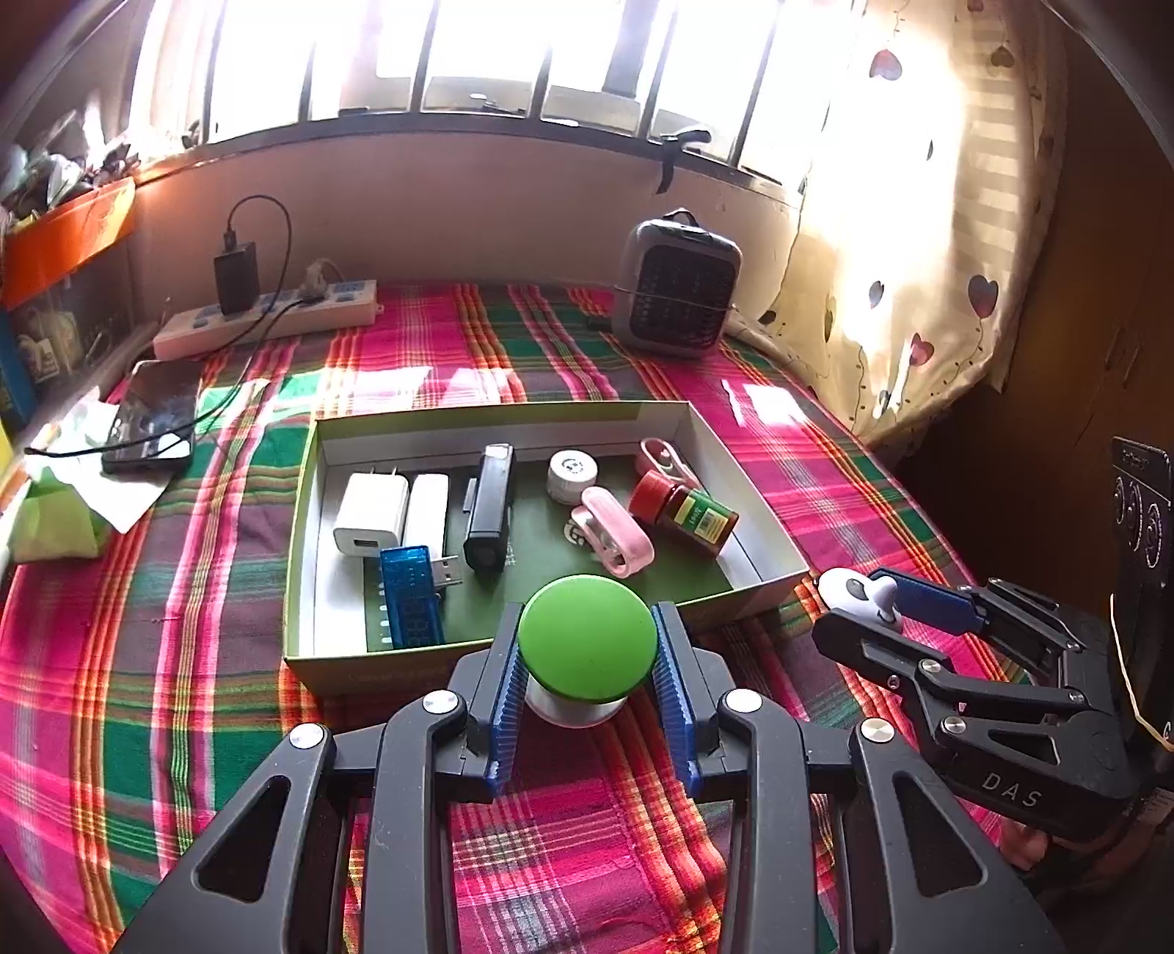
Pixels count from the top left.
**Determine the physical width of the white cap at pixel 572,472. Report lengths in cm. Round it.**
3 cm

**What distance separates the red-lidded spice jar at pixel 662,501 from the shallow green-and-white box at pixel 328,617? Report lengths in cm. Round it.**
18 cm

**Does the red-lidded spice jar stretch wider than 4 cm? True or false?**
false

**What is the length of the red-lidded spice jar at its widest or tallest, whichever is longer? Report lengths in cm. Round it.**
6 cm

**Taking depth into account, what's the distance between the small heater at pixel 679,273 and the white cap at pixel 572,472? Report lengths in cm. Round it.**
25 cm

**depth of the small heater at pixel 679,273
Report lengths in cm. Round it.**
38 cm

